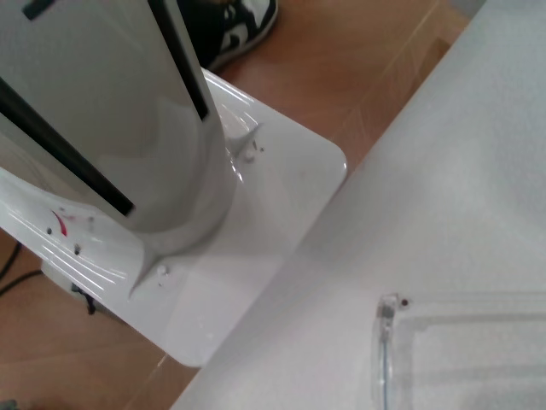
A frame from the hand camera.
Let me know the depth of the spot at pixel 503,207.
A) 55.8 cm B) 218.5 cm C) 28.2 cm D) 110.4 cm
C)

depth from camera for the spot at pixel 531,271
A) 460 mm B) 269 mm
B)

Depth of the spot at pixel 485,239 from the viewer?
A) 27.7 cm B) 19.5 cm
A)

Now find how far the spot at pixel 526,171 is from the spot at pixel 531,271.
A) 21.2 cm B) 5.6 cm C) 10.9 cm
B)

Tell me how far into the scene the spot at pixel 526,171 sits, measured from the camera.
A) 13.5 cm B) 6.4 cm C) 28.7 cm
C)

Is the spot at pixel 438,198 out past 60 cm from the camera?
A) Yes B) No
B)

